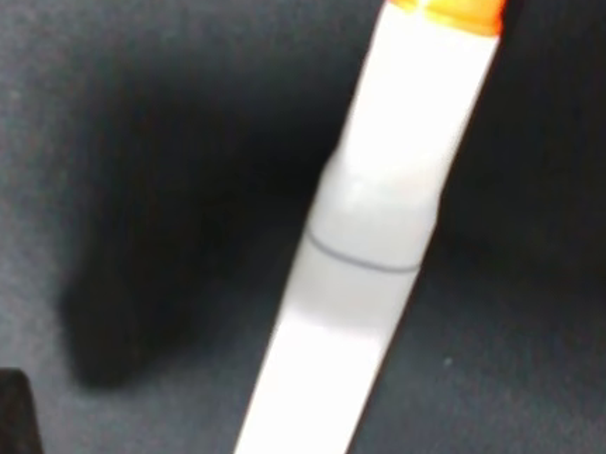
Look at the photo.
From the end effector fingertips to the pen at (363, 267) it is 3.2 cm.
